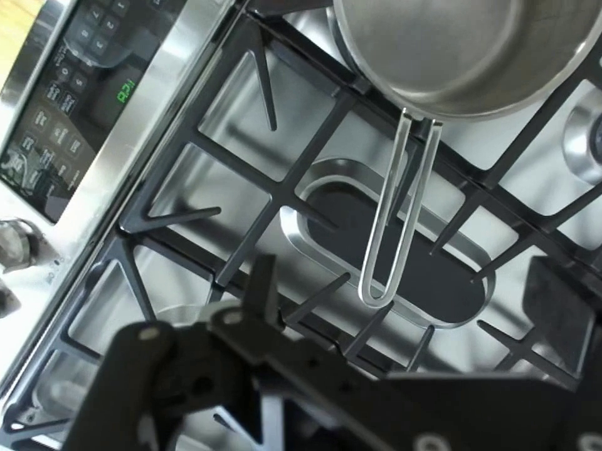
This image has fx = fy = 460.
1. Depth estimate for the spot at pixel column 385, row 240, please. Measure in cm.
Approx. 46.3 centimetres.
2. What's the camera's distance to the pot at column 468, row 50? Measure in cm.
Approx. 39.0 centimetres.
3. between the spot at pixel column 477, row 325 and the spot at pixel column 300, row 161 which is further from camera
The spot at pixel column 477, row 325.
